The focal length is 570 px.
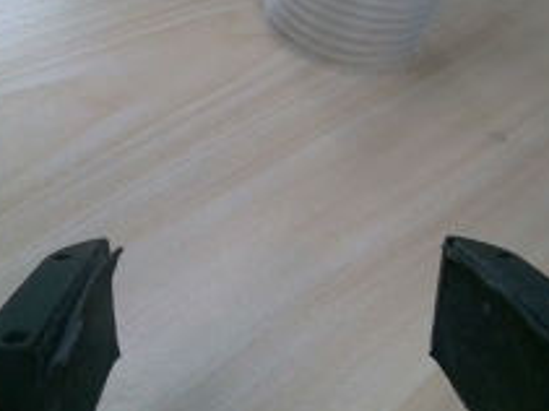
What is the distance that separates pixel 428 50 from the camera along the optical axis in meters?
0.257

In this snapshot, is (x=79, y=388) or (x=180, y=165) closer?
(x=79, y=388)

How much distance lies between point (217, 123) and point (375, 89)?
2.75 inches

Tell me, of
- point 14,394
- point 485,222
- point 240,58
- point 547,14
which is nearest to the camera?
point 14,394

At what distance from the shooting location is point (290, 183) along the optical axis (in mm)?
192

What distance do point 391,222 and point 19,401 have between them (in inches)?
5.79

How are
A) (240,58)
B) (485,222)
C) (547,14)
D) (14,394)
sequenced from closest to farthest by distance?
(14,394)
(485,222)
(240,58)
(547,14)

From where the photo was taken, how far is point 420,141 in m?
0.220

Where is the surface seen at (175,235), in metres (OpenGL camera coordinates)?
(-0.030, -0.009, -0.169)

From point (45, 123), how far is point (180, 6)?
8.5cm

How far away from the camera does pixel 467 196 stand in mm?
208

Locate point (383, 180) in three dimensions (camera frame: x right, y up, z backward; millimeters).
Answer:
(38, 8, -203)

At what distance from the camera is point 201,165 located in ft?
0.616

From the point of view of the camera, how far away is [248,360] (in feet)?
0.496

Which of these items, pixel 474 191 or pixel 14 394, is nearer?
pixel 14 394

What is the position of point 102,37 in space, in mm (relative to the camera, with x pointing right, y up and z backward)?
(-66, 64, -214)

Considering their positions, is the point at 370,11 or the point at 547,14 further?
the point at 547,14

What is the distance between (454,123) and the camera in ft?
0.758

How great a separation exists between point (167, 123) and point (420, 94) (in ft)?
0.343

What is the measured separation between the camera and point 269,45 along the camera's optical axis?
0.766ft

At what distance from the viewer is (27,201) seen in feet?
0.537

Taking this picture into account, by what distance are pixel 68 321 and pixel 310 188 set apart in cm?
12.6

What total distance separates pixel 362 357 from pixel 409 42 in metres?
0.138
